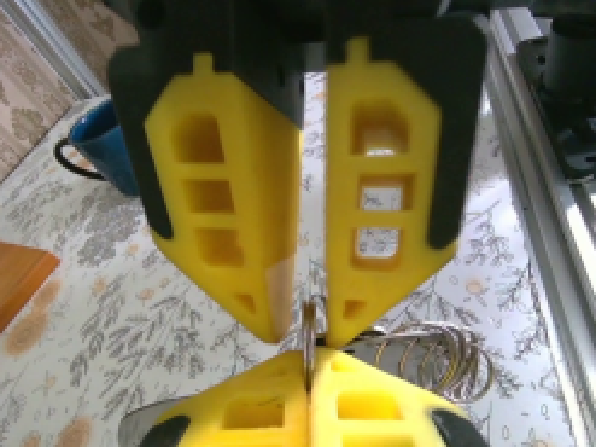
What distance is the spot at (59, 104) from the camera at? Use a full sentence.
The spot at (59, 104) appears at a camera distance of 74.3 centimetres.
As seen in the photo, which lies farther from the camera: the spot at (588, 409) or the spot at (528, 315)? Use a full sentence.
From the camera's viewpoint, the farther of the spot at (588, 409) and the spot at (528, 315) is the spot at (528, 315).
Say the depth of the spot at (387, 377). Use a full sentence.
In camera coordinates, the spot at (387, 377) has a depth of 7.4 centimetres.
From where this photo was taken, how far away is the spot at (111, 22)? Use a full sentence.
The distance from the camera to the spot at (111, 22) comes out to 68.2 centimetres.
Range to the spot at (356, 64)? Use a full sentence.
The z-distance from the camera to the spot at (356, 64) is 6.3 centimetres.
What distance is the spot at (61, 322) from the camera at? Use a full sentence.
The estimated depth of the spot at (61, 322) from the camera is 35.7 centimetres.
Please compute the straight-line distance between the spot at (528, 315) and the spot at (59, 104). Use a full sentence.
The real-world distance between the spot at (528, 315) and the spot at (59, 104) is approximately 83.9 centimetres.
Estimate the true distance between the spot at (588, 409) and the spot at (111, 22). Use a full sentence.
distance from the spot at (588, 409) to the spot at (111, 22) is roughly 82.0 centimetres
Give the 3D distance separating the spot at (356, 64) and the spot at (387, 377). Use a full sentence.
Taking depth into account, the spot at (356, 64) and the spot at (387, 377) are 5.8 centimetres apart.
